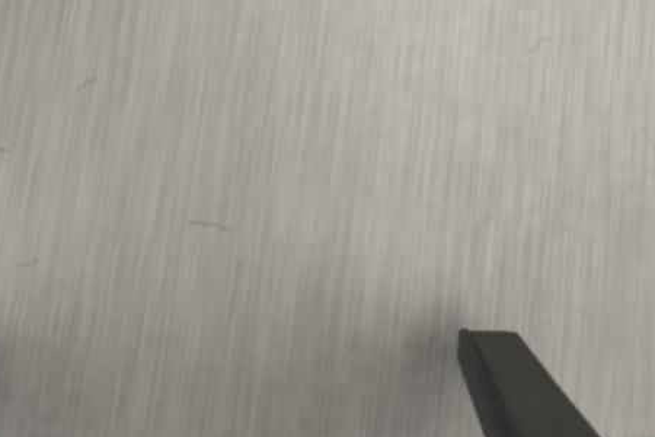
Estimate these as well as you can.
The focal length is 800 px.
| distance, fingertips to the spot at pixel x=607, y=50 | 8.1 cm |
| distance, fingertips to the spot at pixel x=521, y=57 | 6.8 cm |
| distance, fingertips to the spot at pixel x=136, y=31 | 5.0 cm |
